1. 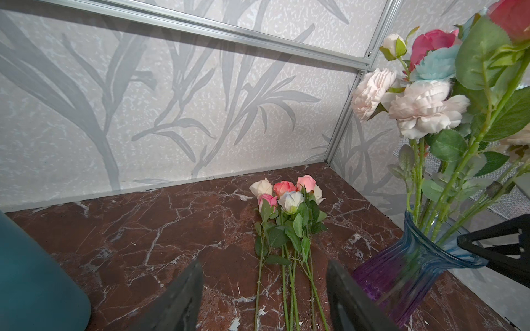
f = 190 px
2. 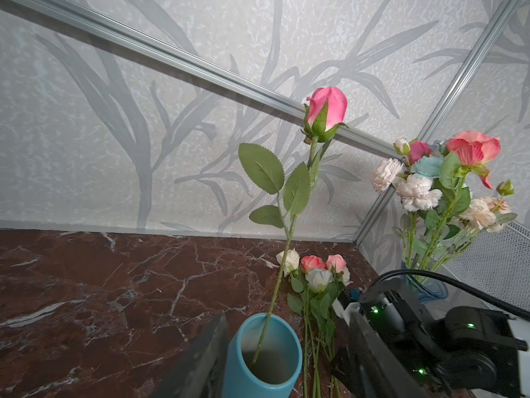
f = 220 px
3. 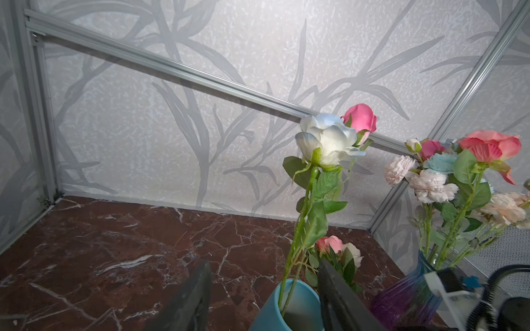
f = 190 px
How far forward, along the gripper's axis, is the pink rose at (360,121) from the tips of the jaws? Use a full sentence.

Ignoring sideways offset, the pink rose at (360,121) is ahead of the fingertips along the gripper's pointing direction by 20.4 centimetres.

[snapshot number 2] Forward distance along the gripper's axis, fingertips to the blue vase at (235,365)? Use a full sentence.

Depth-wise, along the approach, the blue vase at (235,365) lies in front of the fingers by 5.9 centimetres.

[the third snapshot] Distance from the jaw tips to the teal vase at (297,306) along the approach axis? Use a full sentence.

The forward offset of the teal vase at (297,306) from the gripper's fingertips along the approach axis is 9.0 centimetres.

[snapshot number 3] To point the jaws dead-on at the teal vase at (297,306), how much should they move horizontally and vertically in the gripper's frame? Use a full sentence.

In the plane at right angles to the fingers, the tool must move to align with the teal vase at (297,306) by 5.1 centimetres to the right and 20.1 centimetres down.

